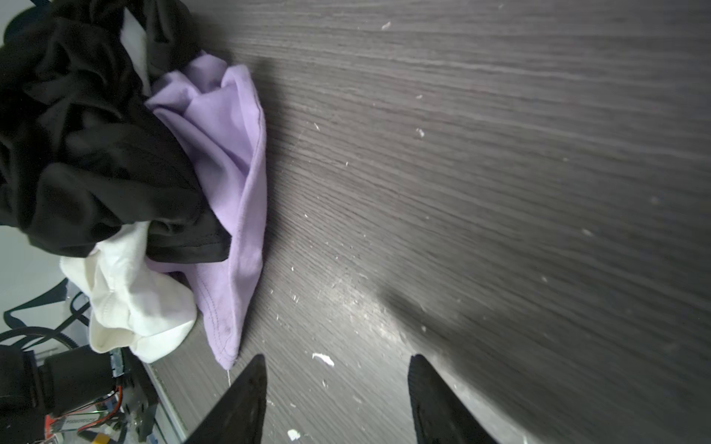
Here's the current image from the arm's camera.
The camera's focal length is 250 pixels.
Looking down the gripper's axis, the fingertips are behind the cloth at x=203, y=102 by 0.12 metres.
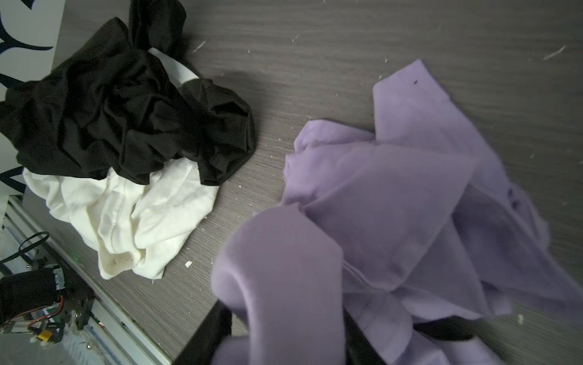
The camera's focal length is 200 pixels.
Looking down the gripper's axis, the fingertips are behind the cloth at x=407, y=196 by 0.03 metres.
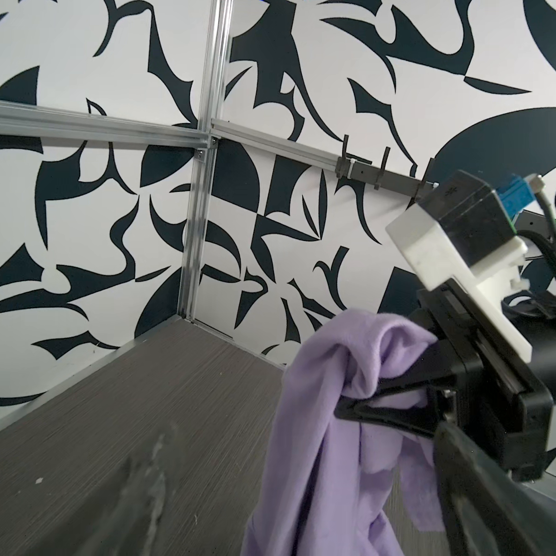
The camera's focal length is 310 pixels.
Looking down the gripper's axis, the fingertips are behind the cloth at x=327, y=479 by 0.05 metres.
